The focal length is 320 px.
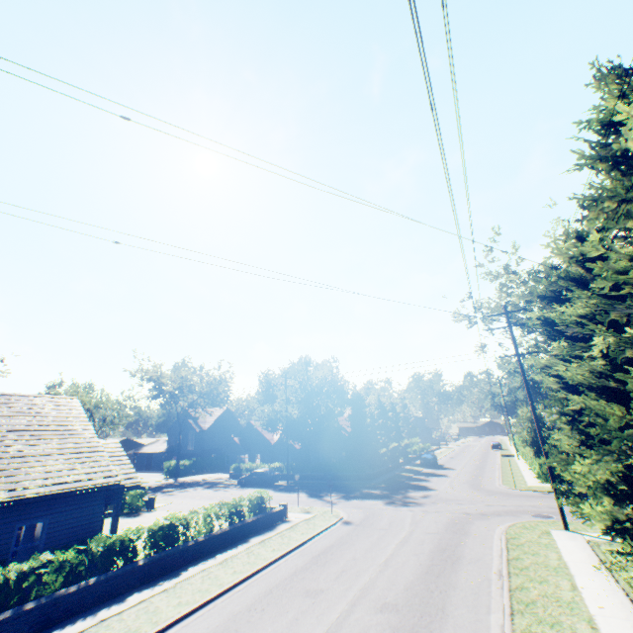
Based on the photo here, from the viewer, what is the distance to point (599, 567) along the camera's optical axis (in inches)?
442

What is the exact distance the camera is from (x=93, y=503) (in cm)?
1384

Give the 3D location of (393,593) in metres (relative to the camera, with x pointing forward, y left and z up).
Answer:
(10.44, -2.53, -9.15)

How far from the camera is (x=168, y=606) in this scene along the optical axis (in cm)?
1025

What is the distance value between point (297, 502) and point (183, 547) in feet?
42.5

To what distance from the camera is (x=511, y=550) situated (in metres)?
13.2

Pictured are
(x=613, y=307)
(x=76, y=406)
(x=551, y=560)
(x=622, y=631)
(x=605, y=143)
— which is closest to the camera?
(x=613, y=307)

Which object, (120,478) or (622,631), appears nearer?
(622,631)

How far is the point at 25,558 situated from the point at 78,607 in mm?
8241

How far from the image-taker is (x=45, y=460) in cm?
1362

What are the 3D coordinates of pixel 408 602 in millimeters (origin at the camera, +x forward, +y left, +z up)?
(9859, -2881, -8920)

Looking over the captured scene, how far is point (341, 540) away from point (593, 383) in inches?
524

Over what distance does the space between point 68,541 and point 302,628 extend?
34.2 feet

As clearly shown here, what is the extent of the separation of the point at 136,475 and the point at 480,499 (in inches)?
882

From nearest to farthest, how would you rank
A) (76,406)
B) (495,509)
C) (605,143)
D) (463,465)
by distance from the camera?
(605,143)
(76,406)
(495,509)
(463,465)

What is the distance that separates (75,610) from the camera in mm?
10203

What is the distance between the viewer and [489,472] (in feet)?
116

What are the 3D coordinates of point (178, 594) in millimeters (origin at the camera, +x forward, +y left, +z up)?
(11000, 4795, -9677)

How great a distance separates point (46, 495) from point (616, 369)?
2012cm

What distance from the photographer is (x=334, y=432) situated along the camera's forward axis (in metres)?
47.2

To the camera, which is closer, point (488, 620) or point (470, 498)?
point (488, 620)

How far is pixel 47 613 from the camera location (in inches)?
379

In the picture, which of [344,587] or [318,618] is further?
[344,587]
